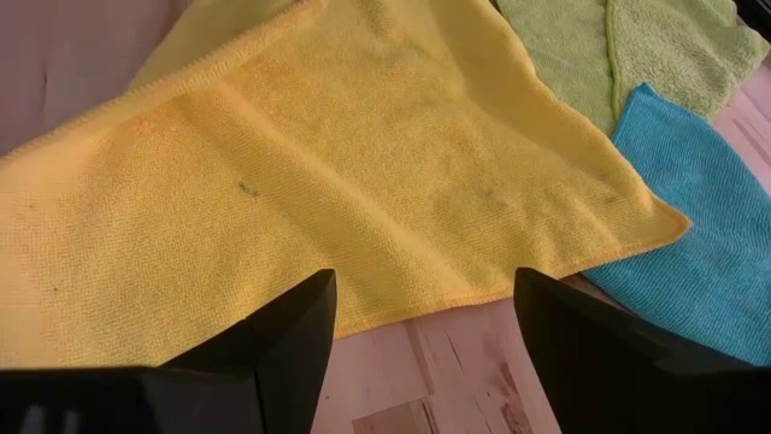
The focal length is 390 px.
Please state the horizontal and vertical adjustment that aligns the gripper's axis with the yellow towel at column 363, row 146. Answer in a sentence.
Answer:
2.9 cm to the left and 0.9 cm up should do it.
Ignoring left-right and up-down, how far ahead of the fingers along the gripper's axis is the yellow towel? Tell me briefly.
Answer:
Still 16.1 cm.
